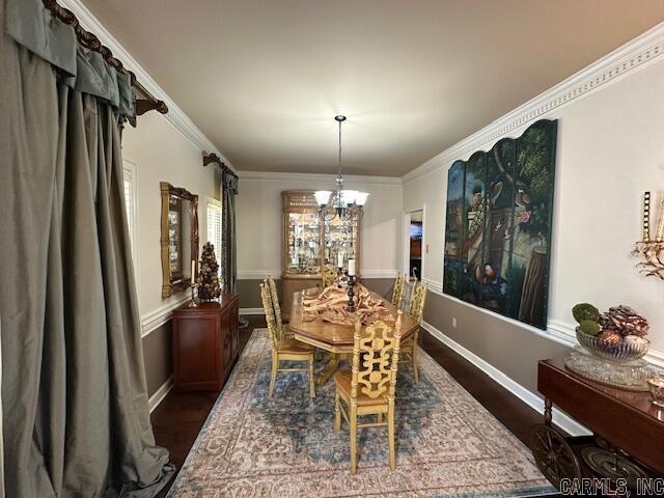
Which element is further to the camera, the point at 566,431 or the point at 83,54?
the point at 566,431

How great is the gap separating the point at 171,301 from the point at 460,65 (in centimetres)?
326

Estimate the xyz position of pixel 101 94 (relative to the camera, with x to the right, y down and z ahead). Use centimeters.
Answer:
(-123, -82, 153)

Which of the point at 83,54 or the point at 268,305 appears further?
the point at 268,305

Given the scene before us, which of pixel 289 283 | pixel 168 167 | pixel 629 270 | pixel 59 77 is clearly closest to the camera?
pixel 59 77

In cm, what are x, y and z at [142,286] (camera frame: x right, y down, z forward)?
(-160, 32, 242)

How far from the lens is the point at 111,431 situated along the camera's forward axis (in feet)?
5.38

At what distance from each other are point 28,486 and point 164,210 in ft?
6.82

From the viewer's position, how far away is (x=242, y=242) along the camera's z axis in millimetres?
5594

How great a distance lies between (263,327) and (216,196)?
2.25 m

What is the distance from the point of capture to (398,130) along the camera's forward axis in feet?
10.9

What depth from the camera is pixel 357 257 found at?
18.8 feet

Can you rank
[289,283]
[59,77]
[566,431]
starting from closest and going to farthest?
1. [59,77]
2. [566,431]
3. [289,283]

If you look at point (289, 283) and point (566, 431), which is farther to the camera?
point (289, 283)

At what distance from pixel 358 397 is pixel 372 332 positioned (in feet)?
1.68

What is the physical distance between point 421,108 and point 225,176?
286cm

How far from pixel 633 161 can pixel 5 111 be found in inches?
132

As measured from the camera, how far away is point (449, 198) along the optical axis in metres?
4.07

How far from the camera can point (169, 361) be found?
114 inches

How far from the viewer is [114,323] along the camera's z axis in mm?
1614

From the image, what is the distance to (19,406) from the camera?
3.81 feet

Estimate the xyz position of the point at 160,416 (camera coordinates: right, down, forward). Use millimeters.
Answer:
(-1480, 1444, 2473)

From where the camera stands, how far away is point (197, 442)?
2158 mm
